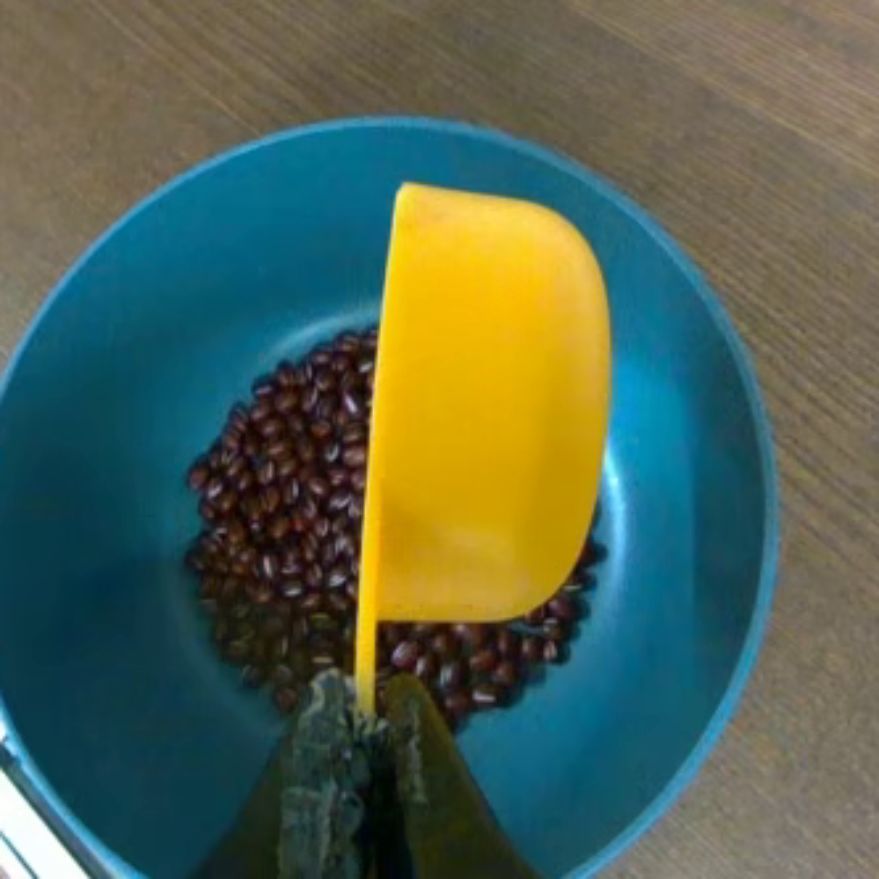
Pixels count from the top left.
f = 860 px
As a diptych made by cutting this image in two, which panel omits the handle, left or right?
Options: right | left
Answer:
right
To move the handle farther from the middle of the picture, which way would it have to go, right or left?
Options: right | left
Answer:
left
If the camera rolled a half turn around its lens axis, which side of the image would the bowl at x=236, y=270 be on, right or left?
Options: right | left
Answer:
right
